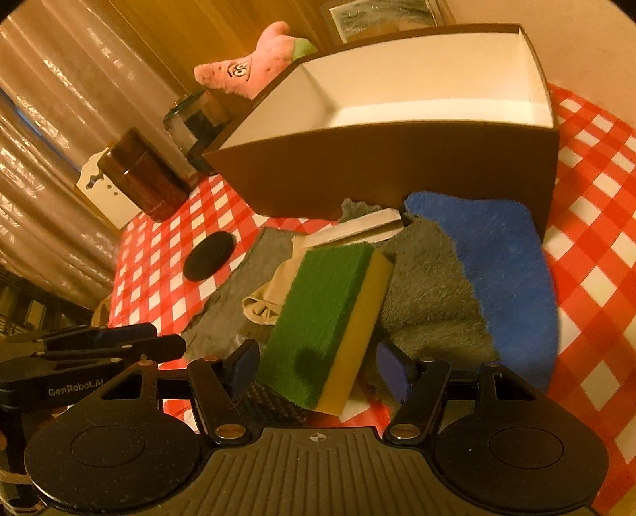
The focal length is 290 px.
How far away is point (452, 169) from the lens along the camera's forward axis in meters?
0.178

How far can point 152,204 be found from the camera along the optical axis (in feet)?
1.672

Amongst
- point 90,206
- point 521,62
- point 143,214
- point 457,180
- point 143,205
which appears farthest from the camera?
point 90,206

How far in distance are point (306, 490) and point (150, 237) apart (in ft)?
2.018

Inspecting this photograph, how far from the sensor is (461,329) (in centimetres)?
17.9

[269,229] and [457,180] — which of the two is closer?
[457,180]

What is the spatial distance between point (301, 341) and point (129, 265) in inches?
20.16

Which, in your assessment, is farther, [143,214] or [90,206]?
[90,206]

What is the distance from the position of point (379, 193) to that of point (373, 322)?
114 mm

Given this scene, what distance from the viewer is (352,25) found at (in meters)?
0.404

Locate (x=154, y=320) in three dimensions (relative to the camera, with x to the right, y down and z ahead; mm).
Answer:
(-239, 67, 387)

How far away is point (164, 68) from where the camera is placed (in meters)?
0.949

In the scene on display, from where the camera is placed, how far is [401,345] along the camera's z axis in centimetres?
19.2

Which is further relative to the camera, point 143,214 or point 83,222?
point 83,222

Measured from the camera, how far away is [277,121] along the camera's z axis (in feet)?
1.234

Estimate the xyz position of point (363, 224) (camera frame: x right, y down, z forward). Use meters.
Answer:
(0.038, -0.042, 0.245)

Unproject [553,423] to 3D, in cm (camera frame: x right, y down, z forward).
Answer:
(5.7, 3.6, 4.8)

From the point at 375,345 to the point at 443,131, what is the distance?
0.146m

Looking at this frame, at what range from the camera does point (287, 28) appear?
442 millimetres

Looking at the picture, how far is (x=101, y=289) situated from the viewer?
1614mm

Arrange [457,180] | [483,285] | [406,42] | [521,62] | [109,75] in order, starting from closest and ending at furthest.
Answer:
[483,285] < [457,180] < [521,62] < [406,42] < [109,75]

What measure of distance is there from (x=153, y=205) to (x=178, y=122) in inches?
6.70

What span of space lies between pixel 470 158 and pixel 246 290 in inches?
9.95
